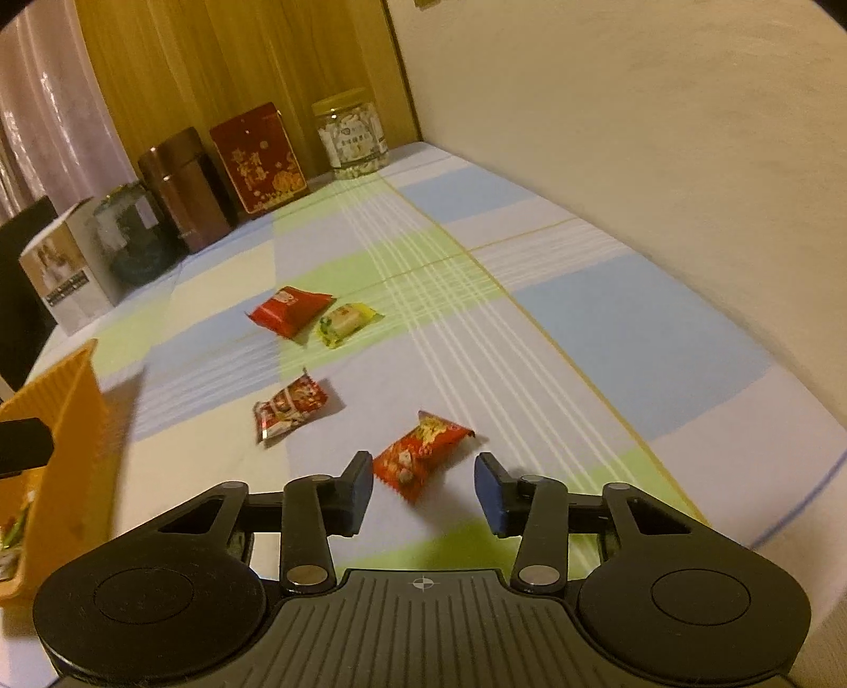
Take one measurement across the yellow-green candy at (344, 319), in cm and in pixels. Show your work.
Actual span ~ 2.6 cm
Edge pixels: (336, 306), (355, 334)
Apparent span = sqrt((355 - 336)**2 + (334 - 306)**2) = 34 px
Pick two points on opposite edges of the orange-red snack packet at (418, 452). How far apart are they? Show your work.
Actual span ~ 4.4 cm
Edge pixels: (389, 486), (448, 420)
Apparent span = sqrt((448 - 389)**2 + (486 - 420)**2) = 89 px
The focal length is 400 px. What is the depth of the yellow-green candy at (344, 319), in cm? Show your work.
Depth = focal length * actual span / apparent span = 400 * 2.6 / 34 = 30.6 cm
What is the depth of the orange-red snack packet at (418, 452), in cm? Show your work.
Depth = focal length * actual span / apparent span = 400 * 4.4 / 89 = 19.8 cm
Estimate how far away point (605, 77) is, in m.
0.214
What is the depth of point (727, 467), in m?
0.148
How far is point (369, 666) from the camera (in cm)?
3.9
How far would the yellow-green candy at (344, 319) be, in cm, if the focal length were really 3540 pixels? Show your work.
Depth = focal length * actual span / apparent span = 3540 * 2.6 / 34 = 270.7 cm
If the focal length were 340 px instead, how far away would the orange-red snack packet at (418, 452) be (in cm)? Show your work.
Depth = focal length * actual span / apparent span = 340 * 4.4 / 89 = 16.8 cm
